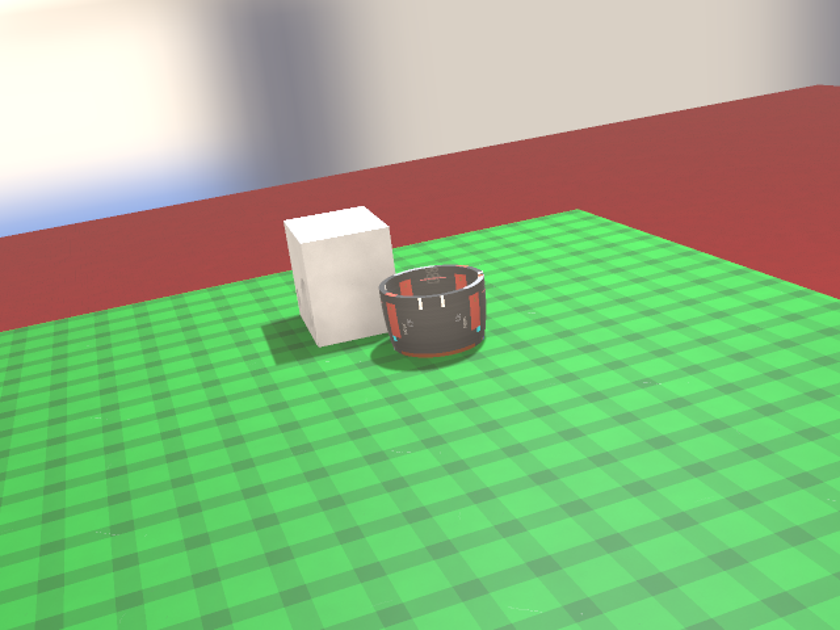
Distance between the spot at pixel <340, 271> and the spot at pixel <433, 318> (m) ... 0.11
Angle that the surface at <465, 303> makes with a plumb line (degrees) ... 2
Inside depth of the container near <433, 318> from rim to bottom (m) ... 0.05
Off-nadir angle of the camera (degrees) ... 71
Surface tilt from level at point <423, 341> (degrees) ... 82
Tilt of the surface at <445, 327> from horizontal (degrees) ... 85
